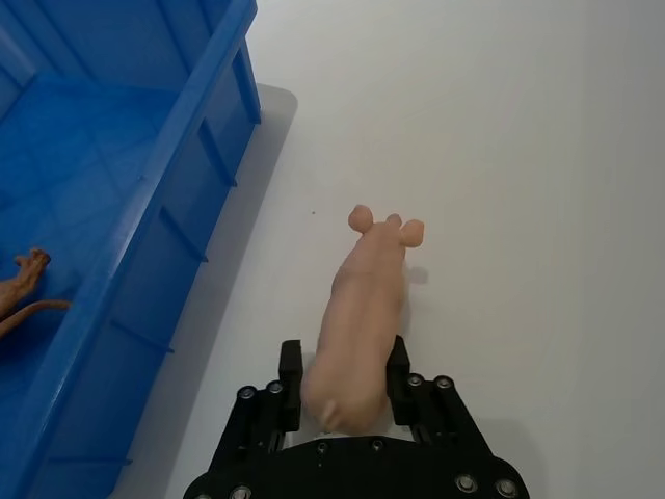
Find the depth of the surface at (455,438). (Unit: millimetres)
around 123mm
Need depth of the pale pink doll at (364,301) from the camera. (Unit: millimetres)
around 152mm
Tell me how far into the scene the surface at (521,233) sits, measured from the camera. (Unit: millimetres)
around 211mm
Distance of the surface at (335,241) from the lens? (Unit: millimetres)
around 213mm
Does the gap between the lens and the surface at (541,26) exceed 200mm? Write 1 for yes and 0 for no.
1
